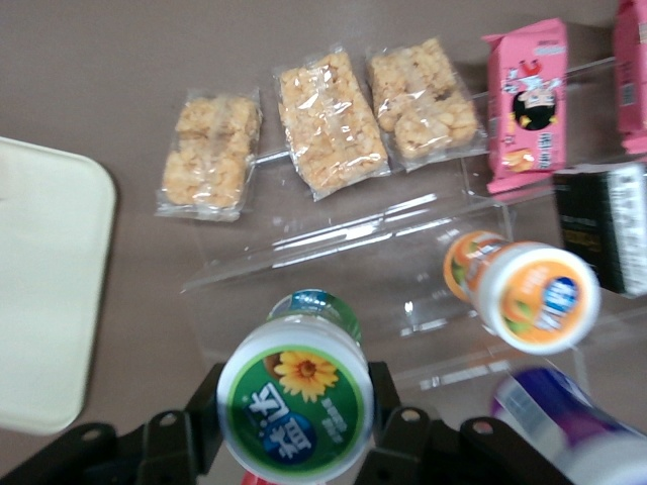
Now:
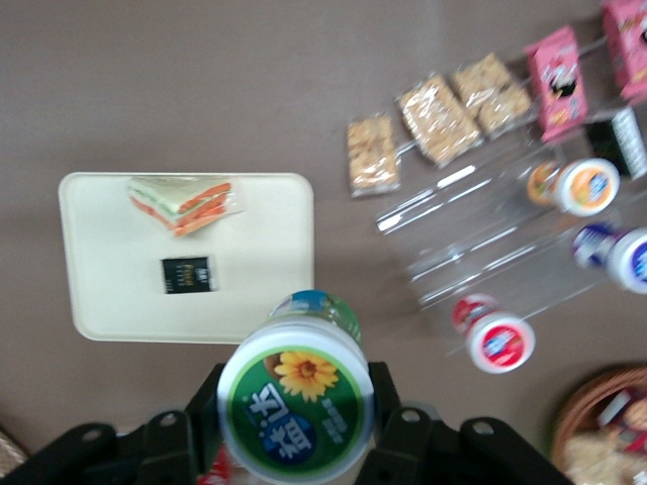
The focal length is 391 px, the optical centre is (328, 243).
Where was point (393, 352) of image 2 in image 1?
hidden
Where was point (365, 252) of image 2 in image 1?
[188, 307]
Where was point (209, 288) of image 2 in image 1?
out of view
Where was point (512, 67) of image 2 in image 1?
[462, 69]
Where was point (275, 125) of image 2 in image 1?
[78, 75]
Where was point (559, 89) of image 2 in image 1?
[528, 112]
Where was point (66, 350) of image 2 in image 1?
out of view
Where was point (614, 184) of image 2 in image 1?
[591, 303]
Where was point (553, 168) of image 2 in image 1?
[489, 243]
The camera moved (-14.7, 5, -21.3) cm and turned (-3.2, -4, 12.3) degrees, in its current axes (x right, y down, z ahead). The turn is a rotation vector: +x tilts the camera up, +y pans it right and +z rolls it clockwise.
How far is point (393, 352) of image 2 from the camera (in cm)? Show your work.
Same point in image 1: hidden, so can't triangulate
Estimated depth ≈ 61.6 cm
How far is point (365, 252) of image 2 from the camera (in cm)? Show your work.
Same point in image 1: (188, 307)
Lens distortion: small
With the camera's turn undone = (188, 307) rotated by (3.2, 4, -12.3) degrees = (233, 308)
Shift in x = 233 - 365 = -132 px
Pixels from centre = 233 - 328 = -95 px
Depth = (focal length · move right - pixels from centre · move ahead) / shift = (391 · (-14.7) - (-95) · (-21.3)) / (-132) = (-5747.7 - 2023.5) / (-132) = -7771.2 / (-132) = 58.9 cm
